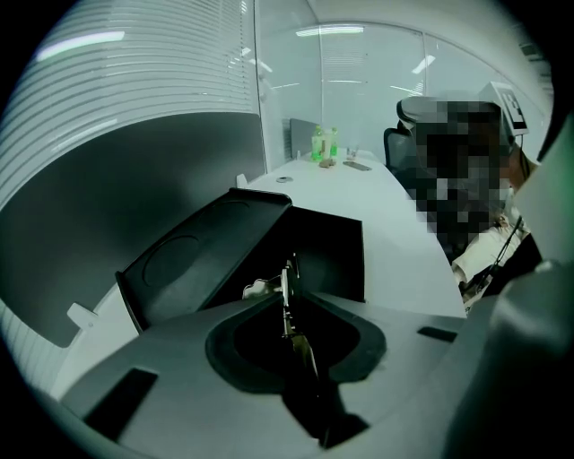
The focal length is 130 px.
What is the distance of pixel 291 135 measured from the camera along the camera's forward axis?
0.693 metres

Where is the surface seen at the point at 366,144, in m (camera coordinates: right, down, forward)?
(0.898, -0.947, 1.296)

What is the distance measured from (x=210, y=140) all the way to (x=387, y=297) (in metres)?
0.485

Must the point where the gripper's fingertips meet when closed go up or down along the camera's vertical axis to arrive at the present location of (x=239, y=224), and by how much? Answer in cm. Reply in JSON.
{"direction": "up", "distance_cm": 5.6}

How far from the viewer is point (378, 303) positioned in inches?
5.75

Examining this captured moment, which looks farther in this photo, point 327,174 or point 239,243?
point 327,174

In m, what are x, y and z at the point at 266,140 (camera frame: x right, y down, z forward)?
(-0.097, -0.384, 0.536)

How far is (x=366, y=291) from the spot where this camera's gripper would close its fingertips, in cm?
11.9

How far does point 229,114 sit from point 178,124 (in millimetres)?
163

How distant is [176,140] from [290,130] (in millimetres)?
689

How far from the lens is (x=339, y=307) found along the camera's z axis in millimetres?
66

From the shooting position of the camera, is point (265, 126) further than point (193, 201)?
Yes

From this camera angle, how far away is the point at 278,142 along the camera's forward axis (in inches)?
25.10

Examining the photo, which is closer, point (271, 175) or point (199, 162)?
point (199, 162)

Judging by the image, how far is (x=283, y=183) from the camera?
48.4 centimetres

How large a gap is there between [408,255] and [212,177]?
48.5 cm

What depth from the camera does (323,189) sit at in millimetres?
429

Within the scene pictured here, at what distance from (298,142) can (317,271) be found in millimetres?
846

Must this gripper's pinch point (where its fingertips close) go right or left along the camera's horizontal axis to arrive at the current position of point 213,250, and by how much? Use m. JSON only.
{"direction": "left", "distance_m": 0.094}

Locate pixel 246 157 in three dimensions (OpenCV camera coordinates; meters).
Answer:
(-0.146, -0.238, 0.423)

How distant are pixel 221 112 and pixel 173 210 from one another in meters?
0.285

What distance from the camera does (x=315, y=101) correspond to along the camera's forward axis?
101.0 centimetres

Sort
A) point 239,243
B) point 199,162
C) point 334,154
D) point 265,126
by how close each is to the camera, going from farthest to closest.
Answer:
1. point 334,154
2. point 265,126
3. point 199,162
4. point 239,243

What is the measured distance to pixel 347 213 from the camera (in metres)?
0.314

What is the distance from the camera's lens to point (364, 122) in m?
1.163

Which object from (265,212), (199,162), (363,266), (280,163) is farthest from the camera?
(280,163)

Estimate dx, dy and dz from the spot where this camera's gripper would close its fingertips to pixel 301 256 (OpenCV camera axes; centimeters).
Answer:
(1.4, -0.3, 11.1)
